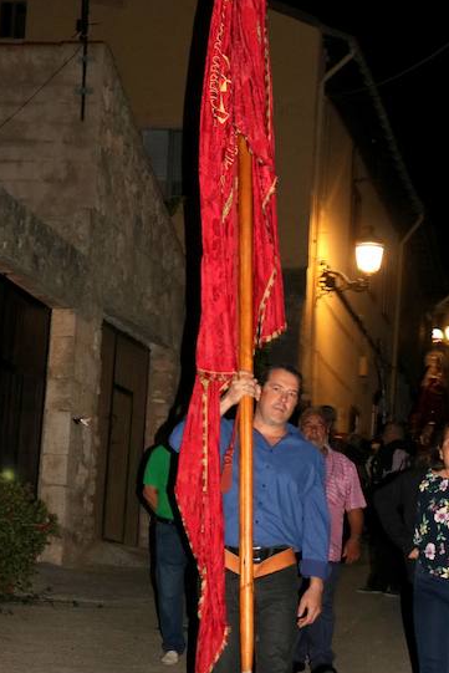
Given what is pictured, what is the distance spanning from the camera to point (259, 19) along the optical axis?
19.4ft

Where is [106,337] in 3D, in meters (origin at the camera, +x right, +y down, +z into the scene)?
(-1.40, 0.02, 15.32)

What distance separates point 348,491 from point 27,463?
5.42m

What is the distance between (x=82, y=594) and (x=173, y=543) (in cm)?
292

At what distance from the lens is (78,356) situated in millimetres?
13731

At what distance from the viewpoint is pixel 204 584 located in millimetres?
5256

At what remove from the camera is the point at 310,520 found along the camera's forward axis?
553 cm

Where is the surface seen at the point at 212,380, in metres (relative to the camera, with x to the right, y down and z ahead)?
(-0.05, 0.18, 5.37)

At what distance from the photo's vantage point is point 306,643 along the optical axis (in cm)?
848

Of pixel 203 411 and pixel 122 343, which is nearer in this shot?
pixel 203 411

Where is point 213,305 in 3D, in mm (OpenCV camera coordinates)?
(-48, -132, 5507)

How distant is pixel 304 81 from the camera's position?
71.0ft

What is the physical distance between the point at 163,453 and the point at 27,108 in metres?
6.27

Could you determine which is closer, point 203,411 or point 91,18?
point 203,411

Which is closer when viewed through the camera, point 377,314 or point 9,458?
point 9,458

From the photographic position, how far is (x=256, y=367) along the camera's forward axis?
1824 cm

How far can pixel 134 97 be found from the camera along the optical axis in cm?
2166

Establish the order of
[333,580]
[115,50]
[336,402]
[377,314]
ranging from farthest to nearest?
[377,314], [336,402], [115,50], [333,580]

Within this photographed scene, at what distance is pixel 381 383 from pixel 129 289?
17.0 m

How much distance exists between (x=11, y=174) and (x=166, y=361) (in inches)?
165

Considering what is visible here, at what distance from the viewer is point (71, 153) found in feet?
45.9

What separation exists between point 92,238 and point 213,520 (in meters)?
9.19

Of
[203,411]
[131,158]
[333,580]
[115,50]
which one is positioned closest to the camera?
[203,411]
